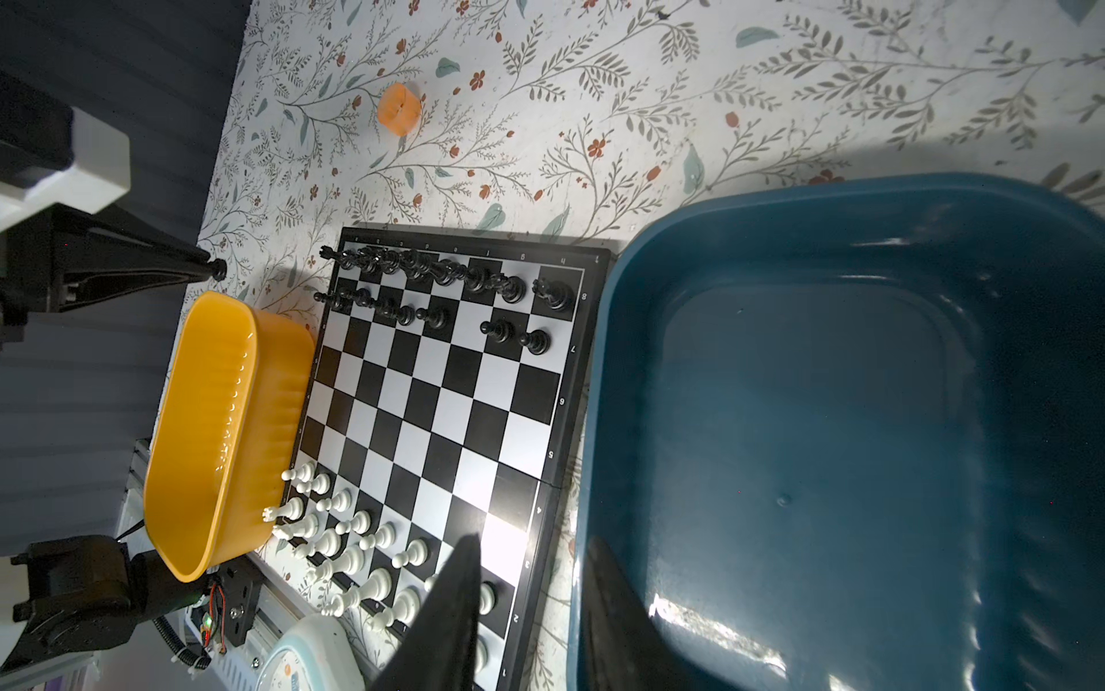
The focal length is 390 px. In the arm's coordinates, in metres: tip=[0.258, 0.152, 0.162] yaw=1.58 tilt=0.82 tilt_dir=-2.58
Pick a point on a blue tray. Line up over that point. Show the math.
Blue tray: pixel (842, 495)
Where the gripper would land: (655, 479)
Gap right in the image ~ 0.085 m
Gap up in the image ~ -0.003 m
Image right, in the arm's axes = (cos(yaw), sin(yaw)) = (cos(1.58), sin(1.58)) = (-0.009, 1.000)
Image up, in the arm's axes = (-sin(yaw), cos(yaw)) = (-1.000, -0.009)
Move = gap right * image right + gap up * image up = 0.085 * (-0.009, 1.000) + (-0.003) * (-1.000, -0.009) = (0.002, 0.085) m
Goal = tip + move = (0.258, 0.152) + (0.002, 0.085) = (0.260, 0.237) m
Length of the move = sqrt(0.002**2 + 0.085**2) = 0.085 m
Lined up before the move (within 0.02 m)? 0.085 >= 0.02, so no
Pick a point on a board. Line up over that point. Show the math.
Board: pixel (439, 421)
Where the gripper would land: (655, 479)
Gap right in the image ~ -0.154 m
Gap up in the image ~ 0.031 m
Image right, in the arm's axes = (cos(yaw), sin(yaw)) = (cos(1.58), sin(1.58)) = (-0.009, 1.000)
Image up, in the arm's axes = (-sin(yaw), cos(yaw)) = (-1.000, -0.009)
Move = gap right * image right + gap up * image up = -0.154 * (-0.009, 1.000) + 0.031 * (-1.000, -0.009) = (-0.030, -0.154) m
Goal = tip + move = (0.258, 0.152) + (-0.030, -0.154) = (0.228, -0.002) m
Length of the move = sqrt((-0.030)**2 + (-0.154)**2) = 0.157 m
Lined up before the move (within 0.02 m)? 0.157 >= 0.02, so no
